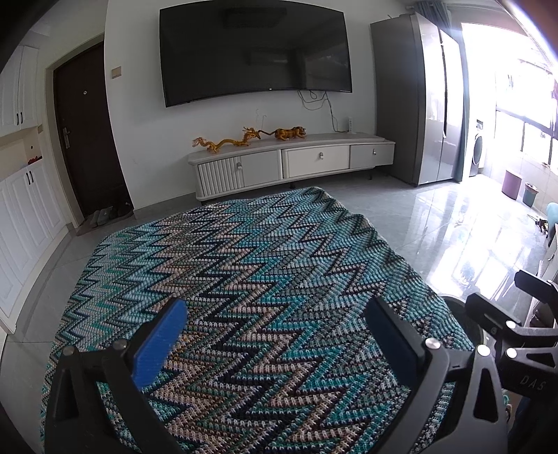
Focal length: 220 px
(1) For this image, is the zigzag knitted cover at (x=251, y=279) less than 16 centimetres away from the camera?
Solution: no
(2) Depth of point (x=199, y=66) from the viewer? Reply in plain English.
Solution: Point (x=199, y=66) sits about 109.0 centimetres away.
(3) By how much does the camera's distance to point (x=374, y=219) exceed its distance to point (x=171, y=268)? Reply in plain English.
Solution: Approximately 96.4 centimetres.
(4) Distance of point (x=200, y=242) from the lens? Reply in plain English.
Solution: It's 36.6 centimetres away.
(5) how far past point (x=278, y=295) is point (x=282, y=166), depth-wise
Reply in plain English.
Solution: Estimated 124.7 centimetres.
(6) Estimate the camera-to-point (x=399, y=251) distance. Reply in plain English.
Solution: Estimated at 99.5 centimetres.
